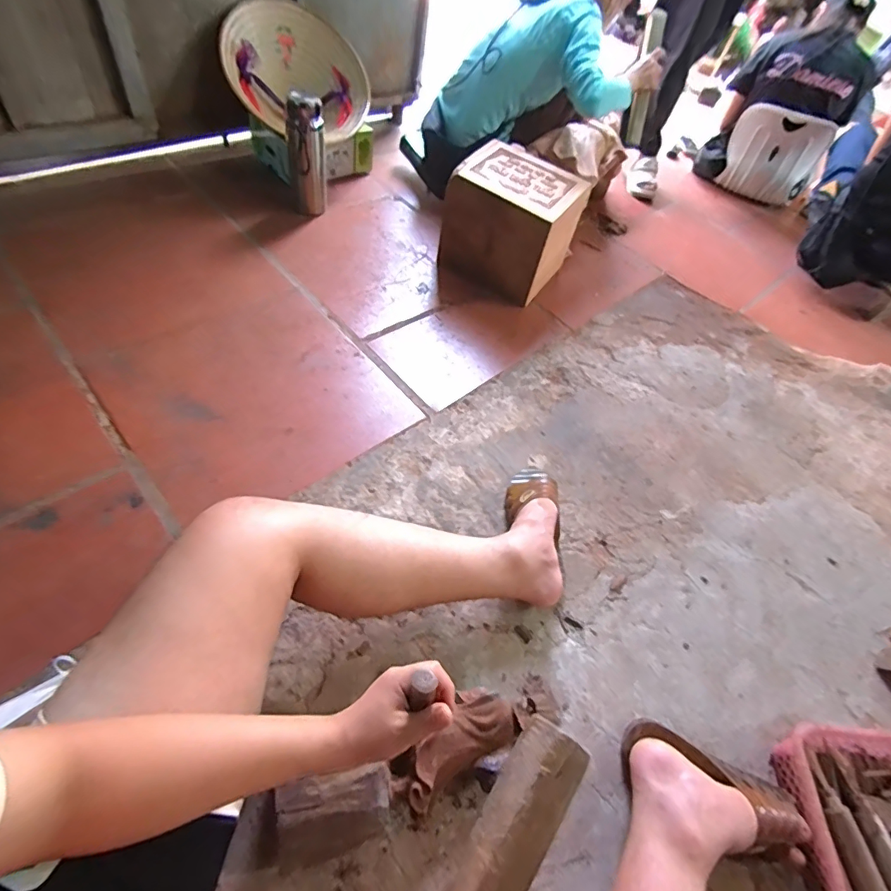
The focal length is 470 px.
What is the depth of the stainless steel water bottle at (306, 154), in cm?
128.6
